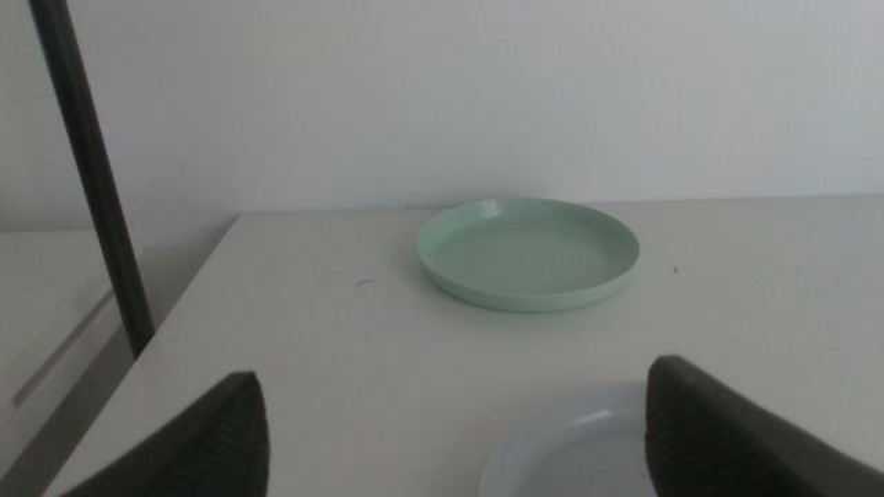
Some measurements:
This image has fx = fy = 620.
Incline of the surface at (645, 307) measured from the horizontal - 0°
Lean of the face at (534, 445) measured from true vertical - 62°
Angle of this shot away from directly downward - 64°
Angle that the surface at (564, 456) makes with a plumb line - 89°
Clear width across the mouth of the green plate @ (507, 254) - 178 millimetres
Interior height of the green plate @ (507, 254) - 16 millimetres
